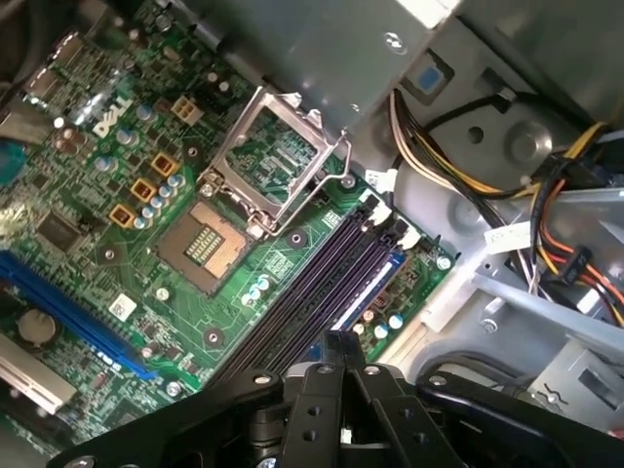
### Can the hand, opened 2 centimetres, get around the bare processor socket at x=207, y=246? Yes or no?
no

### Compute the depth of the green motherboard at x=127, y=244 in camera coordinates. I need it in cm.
Roughly 21.7 centimetres from the viewpoint.

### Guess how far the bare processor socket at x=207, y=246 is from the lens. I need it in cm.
Depth: 21.8 centimetres.

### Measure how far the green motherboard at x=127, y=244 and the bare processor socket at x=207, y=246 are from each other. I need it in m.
Roughly 0.045 metres in a straight line.

